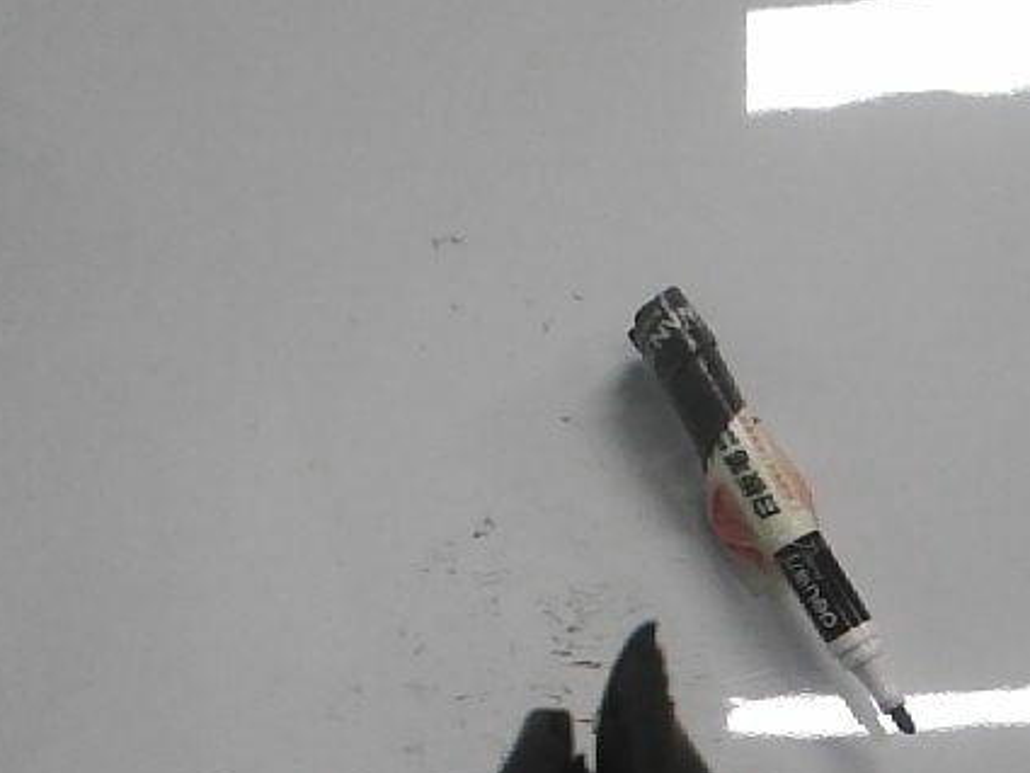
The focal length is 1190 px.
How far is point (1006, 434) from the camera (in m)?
0.351
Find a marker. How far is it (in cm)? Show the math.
Pixel: (757, 490)
Opposite edges: (637, 310), (899, 729)
Apparent span = √((899 - 637)² + (729 - 310)²) = 494 px
Actual span ≈ 13.7 cm
Distance from the camera = focal length × actual span / apparent span = 1190 × 13.7 / 494 = 33.0 cm
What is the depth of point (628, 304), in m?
0.363
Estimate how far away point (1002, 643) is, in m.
0.338
